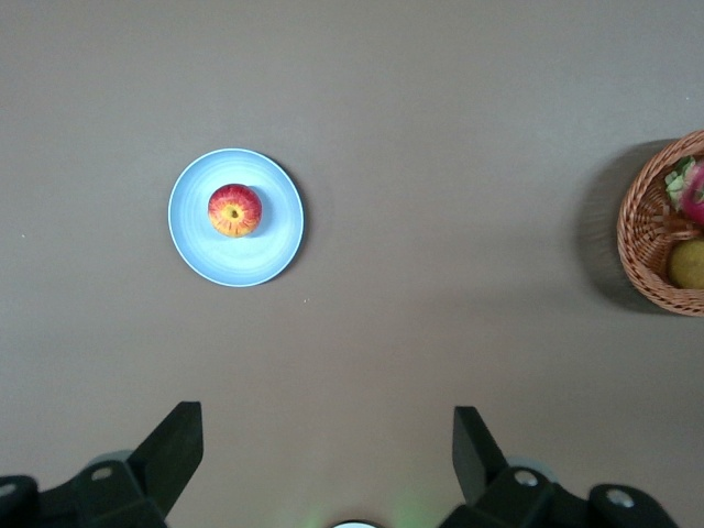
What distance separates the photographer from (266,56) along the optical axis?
596 mm

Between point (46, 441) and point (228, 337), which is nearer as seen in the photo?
point (228, 337)

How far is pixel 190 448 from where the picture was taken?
141mm

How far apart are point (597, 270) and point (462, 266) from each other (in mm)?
198

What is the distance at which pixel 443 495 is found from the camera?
27.42 inches

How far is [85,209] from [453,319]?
1.927 ft

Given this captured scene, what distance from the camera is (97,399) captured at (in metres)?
0.702

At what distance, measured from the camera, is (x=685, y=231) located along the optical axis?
1.905ft

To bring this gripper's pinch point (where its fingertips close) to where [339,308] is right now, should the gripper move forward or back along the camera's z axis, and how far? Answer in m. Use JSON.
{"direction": "forward", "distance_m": 0.489}

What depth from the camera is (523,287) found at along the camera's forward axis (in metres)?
0.633

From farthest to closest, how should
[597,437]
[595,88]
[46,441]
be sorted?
[46,441]
[597,437]
[595,88]

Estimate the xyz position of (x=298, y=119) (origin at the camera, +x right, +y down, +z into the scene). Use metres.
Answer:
(-0.081, -0.214, 0.609)

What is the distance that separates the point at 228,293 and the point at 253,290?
0.040 m

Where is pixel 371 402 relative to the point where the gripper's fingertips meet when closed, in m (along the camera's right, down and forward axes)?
(0.035, 0.149, 0.512)

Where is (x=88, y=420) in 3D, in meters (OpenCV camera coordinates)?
(-0.448, 0.255, 0.709)

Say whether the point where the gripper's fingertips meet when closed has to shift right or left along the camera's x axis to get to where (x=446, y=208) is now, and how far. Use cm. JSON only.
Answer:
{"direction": "right", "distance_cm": 14.2}

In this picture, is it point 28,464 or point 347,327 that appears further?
point 28,464

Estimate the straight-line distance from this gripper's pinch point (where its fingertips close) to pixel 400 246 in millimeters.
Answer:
484

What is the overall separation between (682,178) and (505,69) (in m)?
0.266

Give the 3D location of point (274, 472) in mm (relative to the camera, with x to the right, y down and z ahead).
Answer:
(-135, 340, 707)

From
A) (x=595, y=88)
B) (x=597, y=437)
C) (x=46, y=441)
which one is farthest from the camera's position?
(x=46, y=441)

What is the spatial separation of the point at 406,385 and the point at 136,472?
1.928 feet

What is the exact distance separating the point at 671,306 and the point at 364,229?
429 millimetres

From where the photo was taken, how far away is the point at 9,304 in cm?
68.0

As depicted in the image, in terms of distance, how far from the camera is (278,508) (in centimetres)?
71.8

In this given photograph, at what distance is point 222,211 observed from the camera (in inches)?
22.30
